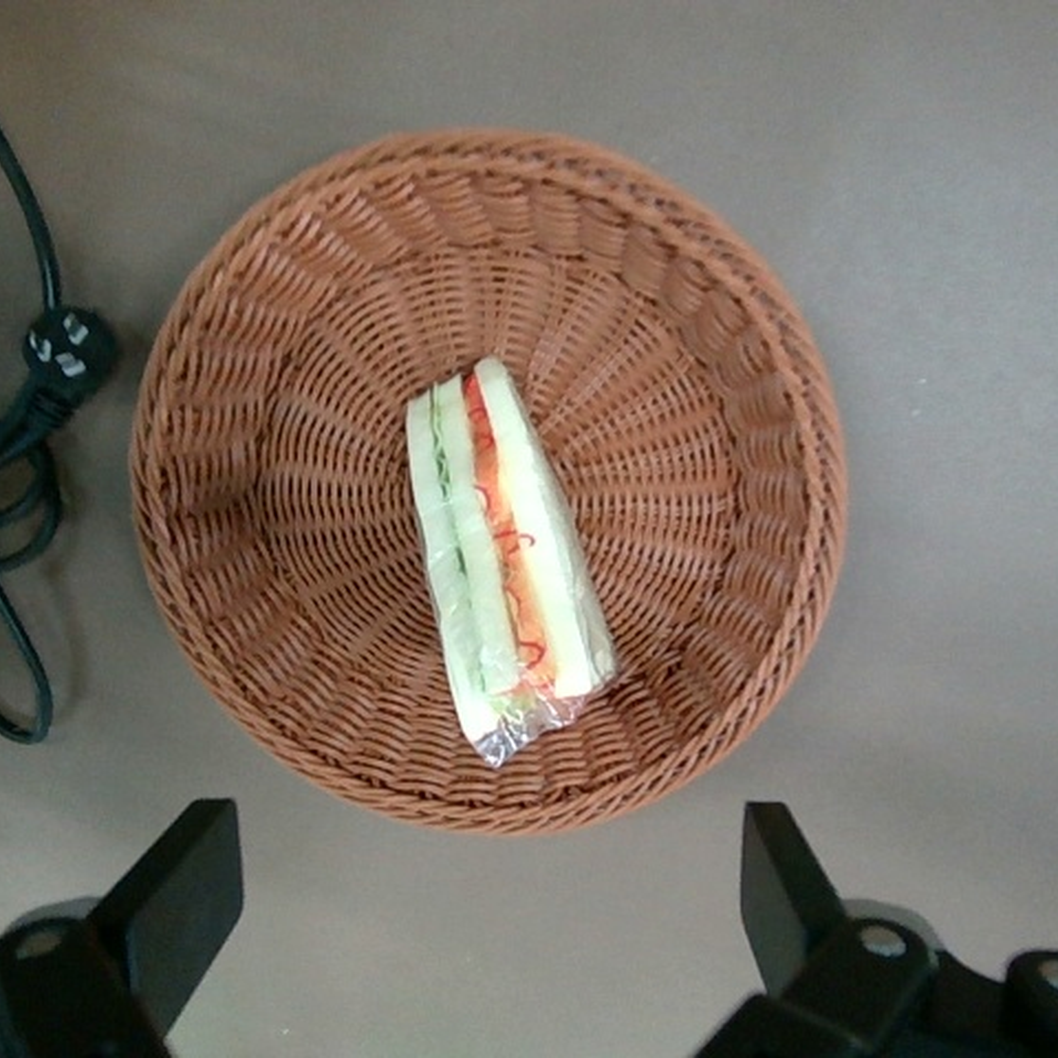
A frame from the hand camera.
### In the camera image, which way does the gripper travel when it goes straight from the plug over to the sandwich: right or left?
right

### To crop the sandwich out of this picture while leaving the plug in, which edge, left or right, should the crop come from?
right

